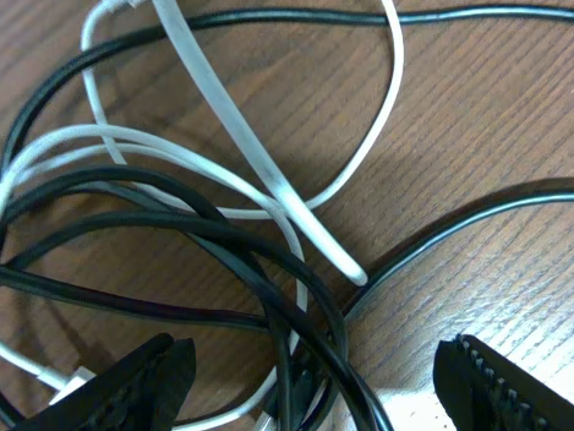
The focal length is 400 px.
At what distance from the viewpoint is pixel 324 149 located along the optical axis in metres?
0.14

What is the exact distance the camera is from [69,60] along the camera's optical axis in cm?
15.4

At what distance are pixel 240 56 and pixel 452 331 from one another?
12.0 centimetres

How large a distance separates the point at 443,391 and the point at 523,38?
0.12 m

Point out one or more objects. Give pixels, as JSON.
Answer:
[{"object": "white cable", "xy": [252, 156]}]

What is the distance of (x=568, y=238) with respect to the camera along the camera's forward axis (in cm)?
12.3

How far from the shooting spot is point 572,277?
0.12 m

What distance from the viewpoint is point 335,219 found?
0.14m

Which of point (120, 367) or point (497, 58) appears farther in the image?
point (497, 58)

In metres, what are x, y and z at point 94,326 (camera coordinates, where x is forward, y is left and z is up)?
(0.146, 0.068, -0.039)

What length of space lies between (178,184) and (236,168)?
0.093ft

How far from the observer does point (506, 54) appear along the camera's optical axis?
0.427ft

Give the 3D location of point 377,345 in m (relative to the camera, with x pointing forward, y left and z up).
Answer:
(0.130, -0.030, -0.043)

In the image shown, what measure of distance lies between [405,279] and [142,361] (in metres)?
0.09

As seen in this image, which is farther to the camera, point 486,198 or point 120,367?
point 486,198

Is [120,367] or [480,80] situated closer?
[120,367]

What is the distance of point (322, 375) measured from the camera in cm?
7.2

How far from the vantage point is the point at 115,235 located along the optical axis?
147 mm
